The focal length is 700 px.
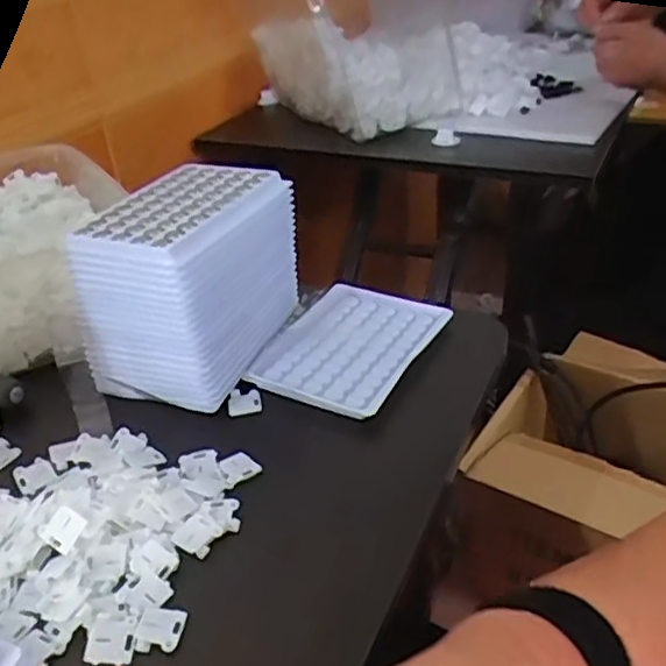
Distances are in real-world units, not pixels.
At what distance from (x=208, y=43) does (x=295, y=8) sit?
22.2cm

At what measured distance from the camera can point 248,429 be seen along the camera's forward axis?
431 mm

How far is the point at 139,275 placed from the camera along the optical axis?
0.407m

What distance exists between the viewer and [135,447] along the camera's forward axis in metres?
0.419

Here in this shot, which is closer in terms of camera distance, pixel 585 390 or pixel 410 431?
pixel 410 431

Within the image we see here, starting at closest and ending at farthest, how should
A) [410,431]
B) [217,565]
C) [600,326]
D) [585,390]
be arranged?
[217,565], [410,431], [585,390], [600,326]

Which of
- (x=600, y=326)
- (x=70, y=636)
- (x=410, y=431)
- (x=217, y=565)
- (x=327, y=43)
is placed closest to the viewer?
(x=70, y=636)

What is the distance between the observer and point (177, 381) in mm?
437

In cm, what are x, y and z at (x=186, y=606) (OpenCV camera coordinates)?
(-6.9, 12.8, 33.1)

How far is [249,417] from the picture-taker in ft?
1.449

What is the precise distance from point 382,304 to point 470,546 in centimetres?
26.5

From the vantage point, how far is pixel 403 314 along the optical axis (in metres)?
0.511

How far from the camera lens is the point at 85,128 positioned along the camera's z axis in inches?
30.84

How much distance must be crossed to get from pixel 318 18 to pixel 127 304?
0.445m

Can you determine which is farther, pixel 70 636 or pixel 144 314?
pixel 144 314

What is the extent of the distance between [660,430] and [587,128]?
571 millimetres

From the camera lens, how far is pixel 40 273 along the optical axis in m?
0.491

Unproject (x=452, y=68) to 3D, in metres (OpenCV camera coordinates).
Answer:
(0.137, -0.304, 0.806)

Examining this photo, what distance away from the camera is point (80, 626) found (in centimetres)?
31.9

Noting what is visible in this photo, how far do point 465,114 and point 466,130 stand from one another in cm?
2.0

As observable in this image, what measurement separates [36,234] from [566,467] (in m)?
0.494

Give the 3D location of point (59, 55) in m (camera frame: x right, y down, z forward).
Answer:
(-0.288, -0.293, 0.741)

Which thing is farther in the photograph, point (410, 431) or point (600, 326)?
point (600, 326)
